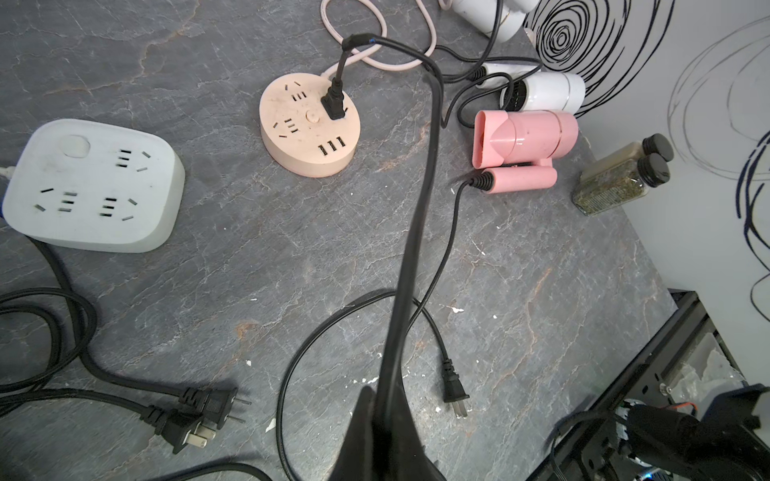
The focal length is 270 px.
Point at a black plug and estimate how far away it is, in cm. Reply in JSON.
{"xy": [333, 102], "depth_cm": 29.0}
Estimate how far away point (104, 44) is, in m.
0.273
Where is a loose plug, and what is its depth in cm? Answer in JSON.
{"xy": [455, 392], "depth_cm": 28.0}
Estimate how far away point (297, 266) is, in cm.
28.0
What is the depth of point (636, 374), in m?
0.391
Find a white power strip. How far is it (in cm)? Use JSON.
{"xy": [91, 185], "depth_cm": 21.5}
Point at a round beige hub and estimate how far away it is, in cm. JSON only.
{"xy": [309, 130], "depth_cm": 29.2}
